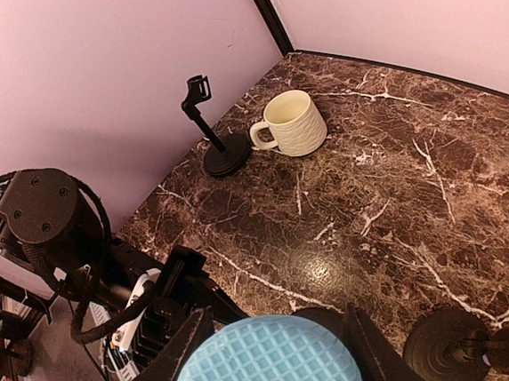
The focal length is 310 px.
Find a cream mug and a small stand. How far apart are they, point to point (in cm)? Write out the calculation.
Cream mug: at (305, 121), depth: about 51.2 cm
Small stand: at (228, 154), depth: about 63.4 cm
Difference across the image: about 15.9 cm
Depth difference = 63.4 - 51.2 = 12.2 cm
Straight-line distance = sqrt(difference across the image^2 + depth difference^2) = sqrt(15.9^2 + 12.2^2) = 20.0 cm
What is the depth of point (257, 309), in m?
0.415
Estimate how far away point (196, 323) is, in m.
0.080
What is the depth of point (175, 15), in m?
0.628
